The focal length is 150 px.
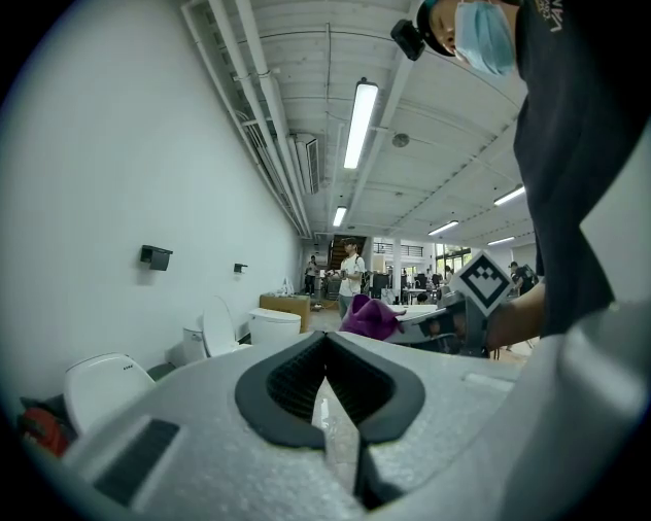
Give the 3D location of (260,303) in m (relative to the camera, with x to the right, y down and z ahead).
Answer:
(-1.130, 0.743, 2.523)

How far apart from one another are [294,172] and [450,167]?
8.540ft

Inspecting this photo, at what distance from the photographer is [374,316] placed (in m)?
0.176

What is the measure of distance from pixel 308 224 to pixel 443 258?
15.064 ft

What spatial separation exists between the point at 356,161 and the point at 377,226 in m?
3.049

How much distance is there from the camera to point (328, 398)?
107.4 cm

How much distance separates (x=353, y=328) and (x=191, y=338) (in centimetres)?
117.9

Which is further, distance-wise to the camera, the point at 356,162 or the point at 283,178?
the point at 283,178

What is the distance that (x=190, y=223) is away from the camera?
39.18 inches

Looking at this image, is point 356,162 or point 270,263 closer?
point 356,162

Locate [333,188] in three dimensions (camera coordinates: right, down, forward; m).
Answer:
(0.152, -1.429, 2.912)

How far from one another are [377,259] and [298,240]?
8.730 feet

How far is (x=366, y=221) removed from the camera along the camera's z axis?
4658mm

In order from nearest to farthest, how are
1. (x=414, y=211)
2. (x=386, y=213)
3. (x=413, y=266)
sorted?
(x=414, y=211) → (x=386, y=213) → (x=413, y=266)

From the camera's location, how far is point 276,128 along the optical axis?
4.318 feet

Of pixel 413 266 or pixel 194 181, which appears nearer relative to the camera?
pixel 194 181

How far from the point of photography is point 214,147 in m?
1.060

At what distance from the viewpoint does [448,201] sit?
2889mm

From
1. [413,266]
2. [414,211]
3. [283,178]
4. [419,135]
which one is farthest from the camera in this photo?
[413,266]

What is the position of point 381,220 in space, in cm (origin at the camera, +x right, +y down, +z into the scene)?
(171.3, -121.1, 448.6)

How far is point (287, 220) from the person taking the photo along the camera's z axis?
12.843 feet

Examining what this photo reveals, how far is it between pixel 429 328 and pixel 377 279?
188.47 inches

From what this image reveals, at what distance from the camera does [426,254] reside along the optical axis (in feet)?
15.056
